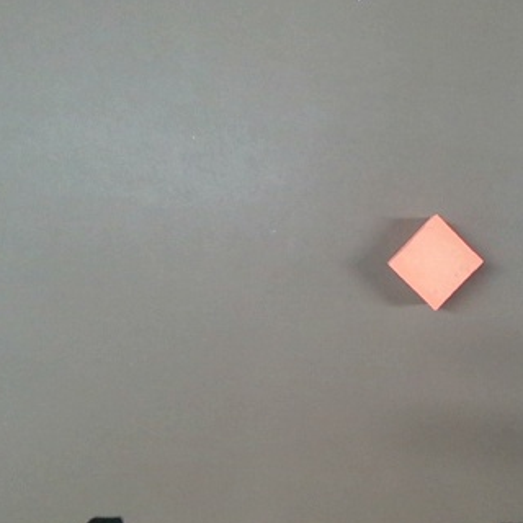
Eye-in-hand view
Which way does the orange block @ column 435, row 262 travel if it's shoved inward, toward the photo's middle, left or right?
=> left
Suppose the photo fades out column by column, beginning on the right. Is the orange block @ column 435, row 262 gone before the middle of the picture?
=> yes
